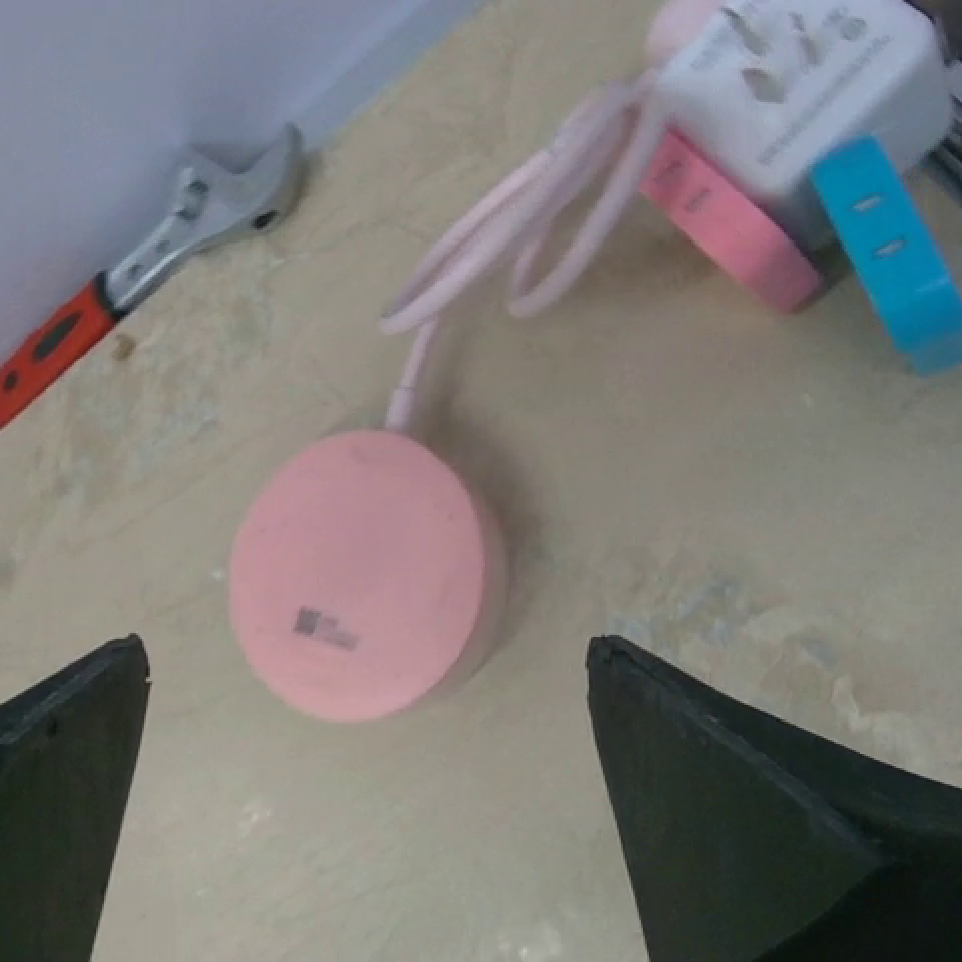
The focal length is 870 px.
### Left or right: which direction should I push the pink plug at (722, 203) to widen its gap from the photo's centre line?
right

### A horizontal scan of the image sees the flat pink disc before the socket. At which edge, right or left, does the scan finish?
right

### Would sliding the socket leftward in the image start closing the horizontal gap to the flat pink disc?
yes

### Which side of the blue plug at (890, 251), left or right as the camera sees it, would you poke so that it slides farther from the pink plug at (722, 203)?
left

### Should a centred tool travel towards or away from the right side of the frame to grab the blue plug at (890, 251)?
towards

